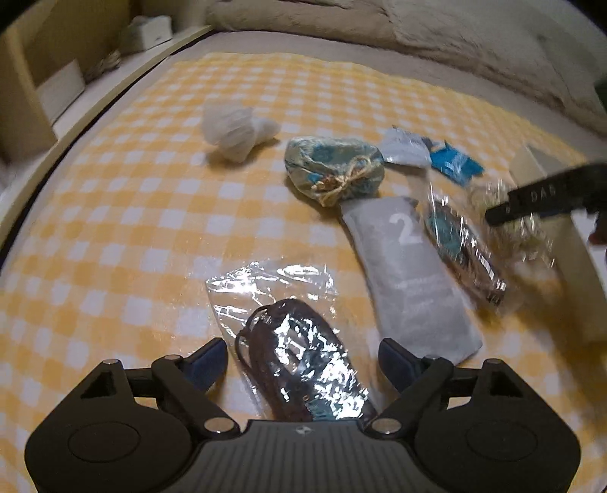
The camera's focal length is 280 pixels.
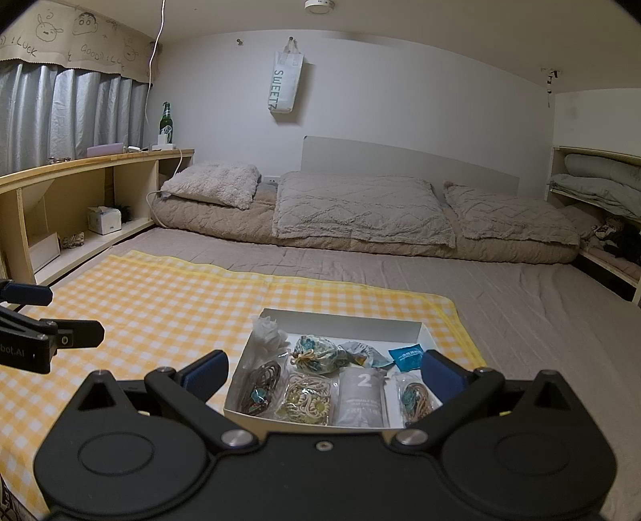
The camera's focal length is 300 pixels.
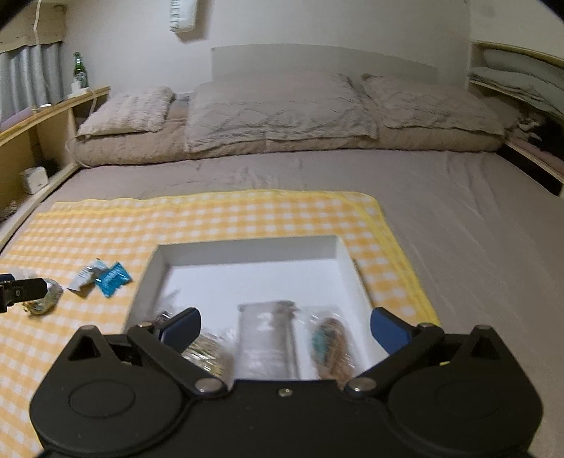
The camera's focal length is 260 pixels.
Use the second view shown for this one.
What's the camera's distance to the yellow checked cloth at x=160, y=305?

Approximately 61.1 cm.

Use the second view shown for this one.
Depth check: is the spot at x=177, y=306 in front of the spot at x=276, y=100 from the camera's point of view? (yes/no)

Yes.

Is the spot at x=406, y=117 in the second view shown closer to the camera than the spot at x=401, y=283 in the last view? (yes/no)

No.

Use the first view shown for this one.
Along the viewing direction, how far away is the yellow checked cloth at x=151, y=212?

Approximately 20.7 cm.

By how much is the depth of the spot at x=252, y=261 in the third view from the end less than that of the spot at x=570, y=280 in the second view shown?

76.3 cm.

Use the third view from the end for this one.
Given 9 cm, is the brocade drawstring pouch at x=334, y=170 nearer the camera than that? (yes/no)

No.

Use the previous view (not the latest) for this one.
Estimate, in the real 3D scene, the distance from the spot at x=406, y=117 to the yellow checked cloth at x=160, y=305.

Approximately 132.2 cm.

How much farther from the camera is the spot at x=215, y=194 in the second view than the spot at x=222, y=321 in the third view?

72.6 cm.

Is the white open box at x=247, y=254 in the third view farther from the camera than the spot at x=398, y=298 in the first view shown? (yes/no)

Yes.

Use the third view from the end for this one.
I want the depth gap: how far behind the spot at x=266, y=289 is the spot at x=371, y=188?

Approximately 4.0 cm.

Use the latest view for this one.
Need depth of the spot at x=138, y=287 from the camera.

Approximately 34.1 cm.

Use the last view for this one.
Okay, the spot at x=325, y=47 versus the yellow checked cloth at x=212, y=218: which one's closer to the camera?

The yellow checked cloth at x=212, y=218.

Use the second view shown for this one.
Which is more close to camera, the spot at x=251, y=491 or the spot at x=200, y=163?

The spot at x=251, y=491.

